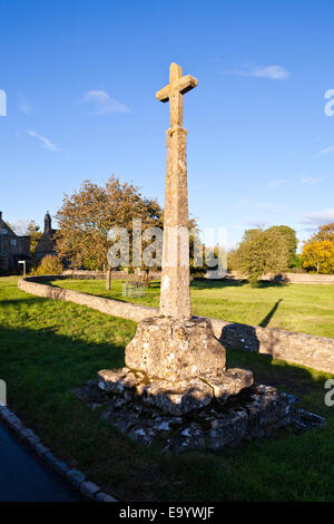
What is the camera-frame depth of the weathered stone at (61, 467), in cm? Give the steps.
Edges: (54, 463), (68, 470)
True size across the line of sight: about 22.1 cm
Apparent size = sqrt((68 - 54)^2 + (470 - 463)^2) = 16 px
Focal length: about 310 px
Depth = focal length * true size / apparent size = 310 * 22.1 / 16 = 428.2 cm
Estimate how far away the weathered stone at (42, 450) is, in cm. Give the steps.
Edges: (34, 449), (48, 449)
True size across the line of sight: about 23.0 cm
Apparent size = 48 - 34 = 14 px
Depth = focal length * true size / apparent size = 310 * 23.0 / 14 = 509.3 cm
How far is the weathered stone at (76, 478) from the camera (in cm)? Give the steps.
Edges: (68, 470), (83, 483)
True size across the line of sight: about 27.8 cm
Apparent size = sqrt((83 - 68)^2 + (483 - 470)^2) = 20 px
Depth = focal length * true size / apparent size = 310 * 27.8 / 20 = 430.9 cm
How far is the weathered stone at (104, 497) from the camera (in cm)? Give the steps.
Edges: (95, 497), (117, 500)
True size across the line of sight: about 28.0 cm
Apparent size = sqrt((117 - 95)^2 + (500 - 497)^2) = 22 px
Depth = focal length * true size / apparent size = 310 * 28.0 / 22 = 394.5 cm
